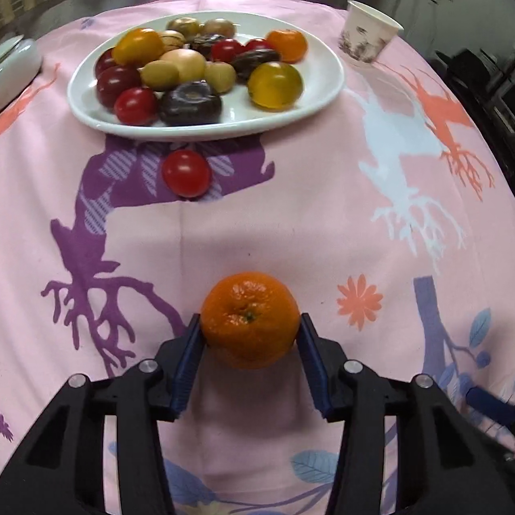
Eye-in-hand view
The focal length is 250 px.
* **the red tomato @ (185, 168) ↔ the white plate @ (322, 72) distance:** 17.6 centimetres
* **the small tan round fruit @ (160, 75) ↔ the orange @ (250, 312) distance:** 16.3 centimetres
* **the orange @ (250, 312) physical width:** 4.3 centimetres
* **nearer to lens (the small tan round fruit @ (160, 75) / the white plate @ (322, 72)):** The small tan round fruit
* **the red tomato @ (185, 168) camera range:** 13.1 centimetres
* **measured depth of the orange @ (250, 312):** 10.0 centimetres
